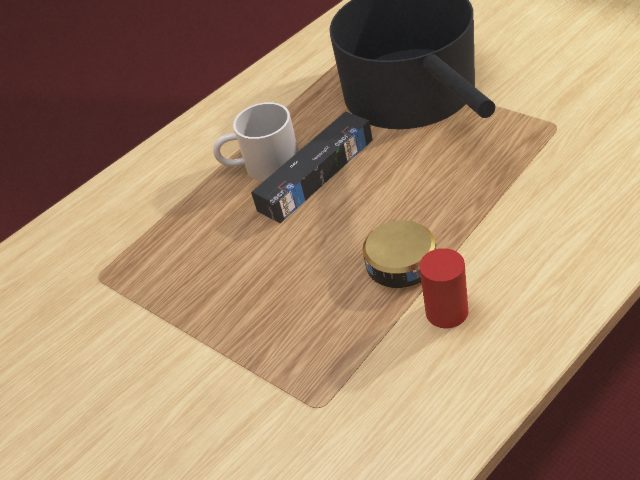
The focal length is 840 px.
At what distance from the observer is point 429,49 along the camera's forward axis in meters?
1.301

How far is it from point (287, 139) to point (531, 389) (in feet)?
1.535

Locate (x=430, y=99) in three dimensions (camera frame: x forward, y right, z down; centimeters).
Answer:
(114.9, 15.1, -19.1)

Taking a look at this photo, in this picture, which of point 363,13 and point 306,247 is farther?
point 363,13

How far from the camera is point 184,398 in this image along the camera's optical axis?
0.926m

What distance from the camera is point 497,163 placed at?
1100 millimetres

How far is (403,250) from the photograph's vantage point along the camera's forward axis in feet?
3.194

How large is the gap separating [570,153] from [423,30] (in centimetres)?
32.6

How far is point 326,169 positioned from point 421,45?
31.1 centimetres

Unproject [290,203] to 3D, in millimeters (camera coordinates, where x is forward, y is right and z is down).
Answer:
(1091, -38, -47)

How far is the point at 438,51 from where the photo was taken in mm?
1100

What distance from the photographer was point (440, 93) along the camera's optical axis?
114.8 centimetres

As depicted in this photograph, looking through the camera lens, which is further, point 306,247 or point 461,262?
point 306,247

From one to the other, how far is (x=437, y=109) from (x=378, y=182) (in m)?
0.144

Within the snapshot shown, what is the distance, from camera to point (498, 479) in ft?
4.962

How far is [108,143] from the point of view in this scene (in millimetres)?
2439

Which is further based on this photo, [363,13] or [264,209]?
[363,13]
